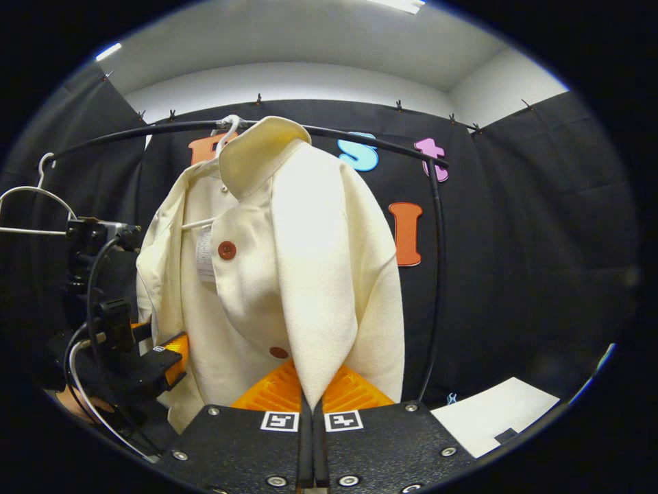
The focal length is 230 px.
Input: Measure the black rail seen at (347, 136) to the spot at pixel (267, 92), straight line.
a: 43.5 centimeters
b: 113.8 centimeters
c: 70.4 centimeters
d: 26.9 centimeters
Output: b
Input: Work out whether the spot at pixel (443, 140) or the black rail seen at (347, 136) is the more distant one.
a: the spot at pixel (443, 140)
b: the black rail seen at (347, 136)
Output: a
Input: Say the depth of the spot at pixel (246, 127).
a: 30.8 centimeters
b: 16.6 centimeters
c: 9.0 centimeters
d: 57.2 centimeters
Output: a
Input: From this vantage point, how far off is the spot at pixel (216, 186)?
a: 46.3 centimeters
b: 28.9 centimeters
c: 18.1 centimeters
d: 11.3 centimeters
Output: b
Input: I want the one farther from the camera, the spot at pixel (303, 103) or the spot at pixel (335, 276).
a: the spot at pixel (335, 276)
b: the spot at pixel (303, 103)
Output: b
